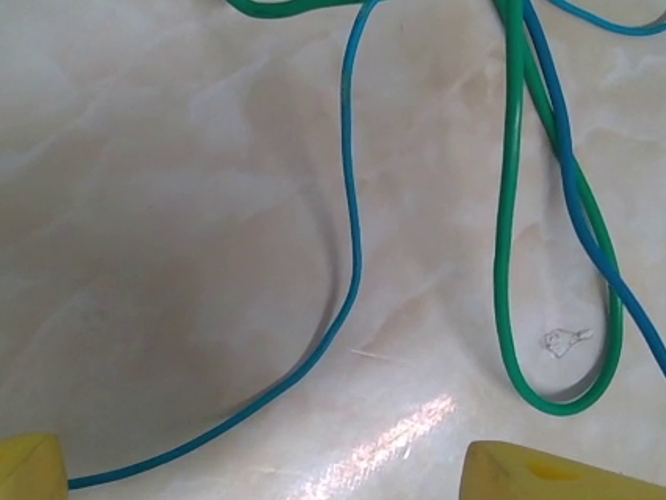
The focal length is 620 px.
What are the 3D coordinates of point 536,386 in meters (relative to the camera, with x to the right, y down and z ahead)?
(0.050, 0.034, 0.160)

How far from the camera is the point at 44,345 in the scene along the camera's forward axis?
11.3cm

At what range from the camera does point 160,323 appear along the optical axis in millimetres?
122

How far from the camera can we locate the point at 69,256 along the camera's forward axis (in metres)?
0.12

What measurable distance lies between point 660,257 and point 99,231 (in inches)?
5.80

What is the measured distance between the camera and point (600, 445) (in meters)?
0.17

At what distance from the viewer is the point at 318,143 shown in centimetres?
13.7

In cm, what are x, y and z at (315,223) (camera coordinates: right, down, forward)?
(-0.4, -0.6, 13.6)

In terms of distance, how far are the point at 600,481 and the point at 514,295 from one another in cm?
8.0

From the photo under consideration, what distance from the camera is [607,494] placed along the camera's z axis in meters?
0.08

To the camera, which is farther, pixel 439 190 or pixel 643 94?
pixel 643 94

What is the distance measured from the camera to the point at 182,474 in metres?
0.12

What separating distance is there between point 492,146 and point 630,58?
0.171 ft

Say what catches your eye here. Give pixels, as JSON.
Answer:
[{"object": "blue cable", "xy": [354, 224]}, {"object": "green cable", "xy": [506, 176]}]

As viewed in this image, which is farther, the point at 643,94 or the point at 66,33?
the point at 643,94

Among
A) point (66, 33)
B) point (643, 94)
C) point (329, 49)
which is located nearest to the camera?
point (66, 33)

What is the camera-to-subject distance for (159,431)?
122mm

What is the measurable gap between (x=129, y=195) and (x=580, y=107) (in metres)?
0.12
